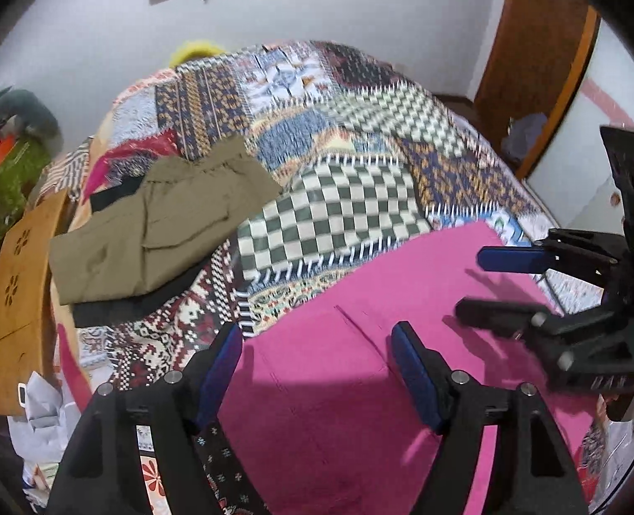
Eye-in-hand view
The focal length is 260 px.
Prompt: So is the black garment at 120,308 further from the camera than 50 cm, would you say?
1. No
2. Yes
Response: 1

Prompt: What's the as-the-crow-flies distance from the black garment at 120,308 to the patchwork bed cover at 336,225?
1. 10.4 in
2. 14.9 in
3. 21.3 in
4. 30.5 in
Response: 1

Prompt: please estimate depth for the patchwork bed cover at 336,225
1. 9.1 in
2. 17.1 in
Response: 1

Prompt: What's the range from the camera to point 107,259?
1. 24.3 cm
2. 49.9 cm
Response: 1

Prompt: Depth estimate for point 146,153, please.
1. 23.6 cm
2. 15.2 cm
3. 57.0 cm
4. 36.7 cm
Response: 4

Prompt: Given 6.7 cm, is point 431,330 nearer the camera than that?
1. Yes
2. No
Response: 2

